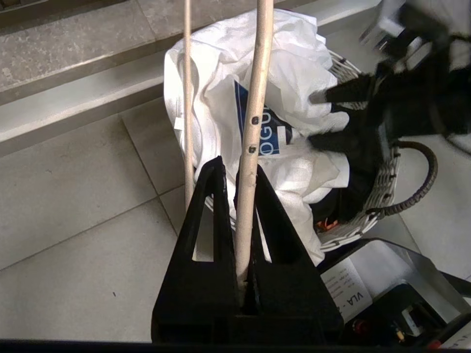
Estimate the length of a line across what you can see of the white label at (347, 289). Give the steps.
Real span ≈ 9.8 cm
Endpoints: (334, 266), (359, 311)
Apparent span = √((359 − 334)² + (311 − 266)²) = 51 px
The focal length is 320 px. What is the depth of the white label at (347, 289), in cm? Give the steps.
Depth = focal length × real span / apparent span = 320 × 9.8 / 51 = 61.5 cm
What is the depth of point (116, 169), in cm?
81.3
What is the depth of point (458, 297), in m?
0.646
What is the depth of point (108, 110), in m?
0.802
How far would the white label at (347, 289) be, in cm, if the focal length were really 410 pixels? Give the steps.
Depth = focal length × real span / apparent span = 410 × 9.8 / 51 = 78.8 cm
